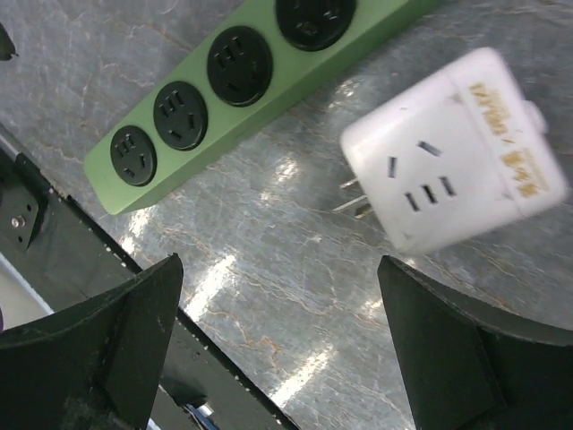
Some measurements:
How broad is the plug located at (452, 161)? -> The physical width of the plug located at (452, 161) comes out to 5.5 cm.
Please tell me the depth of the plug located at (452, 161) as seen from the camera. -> The plug located at (452, 161) appears at a camera distance of 11.6 cm.
